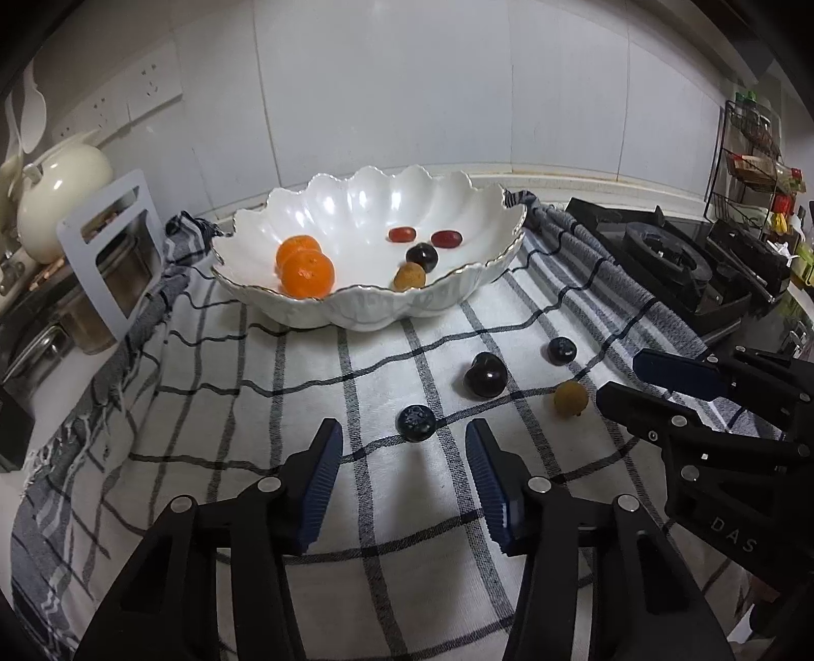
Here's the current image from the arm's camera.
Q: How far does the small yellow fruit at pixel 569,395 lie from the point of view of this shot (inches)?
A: roughly 6.7 inches
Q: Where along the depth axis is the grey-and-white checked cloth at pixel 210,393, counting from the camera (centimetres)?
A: roughly 20.5 centimetres
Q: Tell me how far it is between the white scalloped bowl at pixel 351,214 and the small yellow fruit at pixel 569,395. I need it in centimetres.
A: roughly 31.4 centimetres
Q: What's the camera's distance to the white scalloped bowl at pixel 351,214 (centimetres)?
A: roughly 35.7 centimetres
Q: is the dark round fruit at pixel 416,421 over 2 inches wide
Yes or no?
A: no
